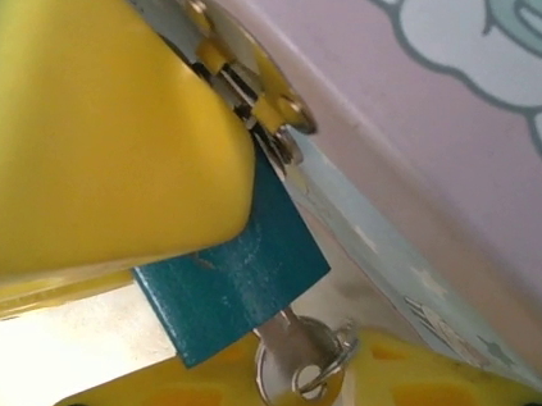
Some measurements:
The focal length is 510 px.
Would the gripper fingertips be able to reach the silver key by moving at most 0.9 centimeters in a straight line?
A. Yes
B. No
B.
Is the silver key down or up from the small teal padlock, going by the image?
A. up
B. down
B.
